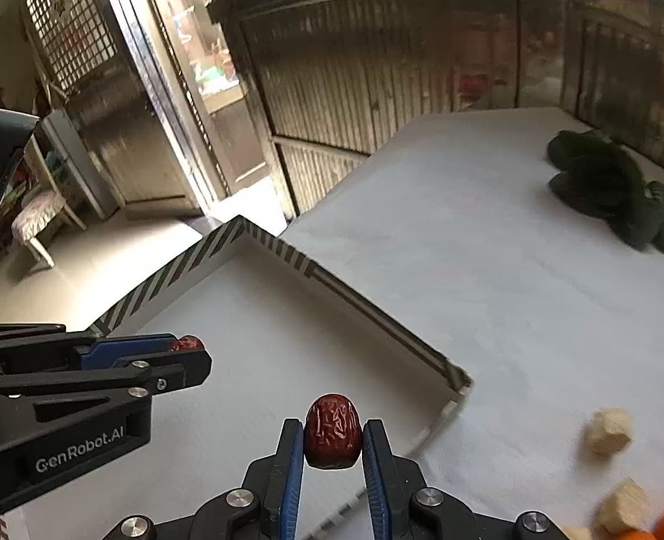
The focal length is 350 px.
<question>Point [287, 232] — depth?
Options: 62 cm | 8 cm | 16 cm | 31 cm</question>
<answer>31 cm</answer>
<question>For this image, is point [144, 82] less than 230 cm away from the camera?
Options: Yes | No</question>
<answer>Yes</answer>
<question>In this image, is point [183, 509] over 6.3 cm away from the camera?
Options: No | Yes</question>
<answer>Yes</answer>
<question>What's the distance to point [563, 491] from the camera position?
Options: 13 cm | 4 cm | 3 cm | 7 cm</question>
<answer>13 cm</answer>
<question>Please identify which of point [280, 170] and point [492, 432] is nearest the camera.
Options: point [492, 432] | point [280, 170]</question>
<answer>point [492, 432]</answer>
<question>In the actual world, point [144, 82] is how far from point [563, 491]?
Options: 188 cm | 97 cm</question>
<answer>188 cm</answer>
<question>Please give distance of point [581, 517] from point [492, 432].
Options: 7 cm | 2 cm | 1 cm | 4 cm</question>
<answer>7 cm</answer>
